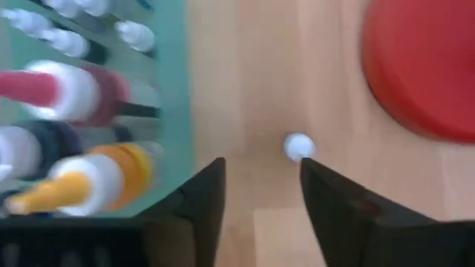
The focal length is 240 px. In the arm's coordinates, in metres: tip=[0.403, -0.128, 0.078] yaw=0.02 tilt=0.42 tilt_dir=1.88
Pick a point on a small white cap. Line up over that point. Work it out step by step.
Small white cap: pixel (299, 145)
Where the gripper would land: (263, 160)
Error right in the image: about 0.023 m
Error up in the image: about 0.013 m
Image right, in the arm's axes = (cos(yaw), sin(yaw)) = (cos(0.02), sin(0.02)) = (1.000, 0.020)
Image up, in the arm's axes = (-sin(yaw), cos(yaw)) = (-0.020, 1.000)
Move = error right * image right + error up * image up = 0.023 * (1.000, 0.020) + 0.013 * (-0.020, 1.000) = (0.023, 0.013) m
New position = tip + move = (0.403, -0.128) + (0.023, 0.013) = (0.426, -0.115) m
Length of the move = sqrt(0.023^2 + 0.013^2) = 0.026 m
Lined up to begin with (within 0.02 m)? 0.026 >= 0.02, so no
